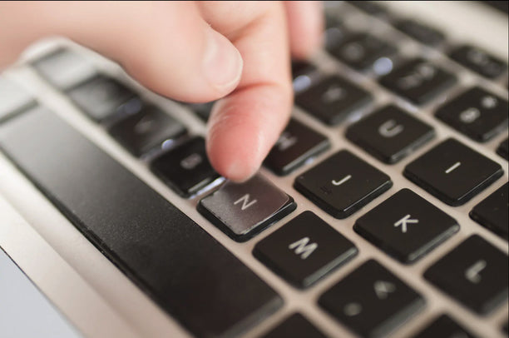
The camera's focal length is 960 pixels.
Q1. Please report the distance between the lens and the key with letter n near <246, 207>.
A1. 20.0cm

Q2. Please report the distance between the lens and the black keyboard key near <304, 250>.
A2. 18.8cm

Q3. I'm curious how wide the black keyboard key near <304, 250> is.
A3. 1.4cm

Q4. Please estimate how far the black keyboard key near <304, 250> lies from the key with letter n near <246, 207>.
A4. 1.8cm

